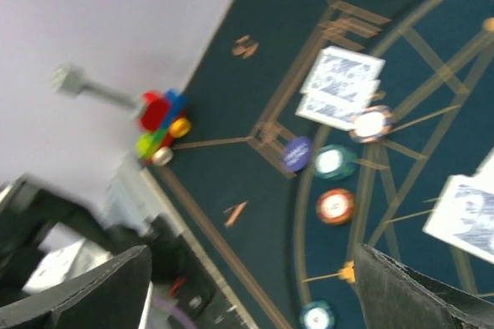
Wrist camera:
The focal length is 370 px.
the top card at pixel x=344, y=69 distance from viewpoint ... 0.462 m.
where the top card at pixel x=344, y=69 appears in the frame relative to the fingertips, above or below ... Above.
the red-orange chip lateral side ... Right.
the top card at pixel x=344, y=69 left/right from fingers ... Right: 0.118 m.
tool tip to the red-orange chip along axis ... 0.215 m.
